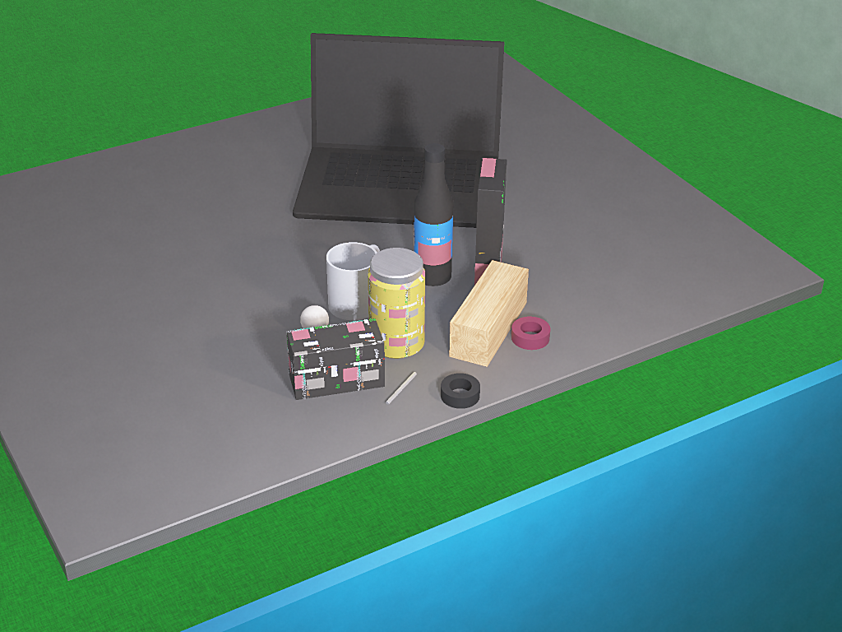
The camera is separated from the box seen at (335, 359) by 1.91 m.
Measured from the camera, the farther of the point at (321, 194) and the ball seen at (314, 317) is the point at (321, 194).
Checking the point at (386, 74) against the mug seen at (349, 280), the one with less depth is the mug seen at (349, 280).
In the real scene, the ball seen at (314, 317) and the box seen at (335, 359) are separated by 0.14 m, point to point.
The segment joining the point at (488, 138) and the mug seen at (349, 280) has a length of 0.54 m.
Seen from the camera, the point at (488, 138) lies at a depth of 2.45 m.
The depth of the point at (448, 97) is 2.42 m.
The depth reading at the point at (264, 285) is 2.15 m.
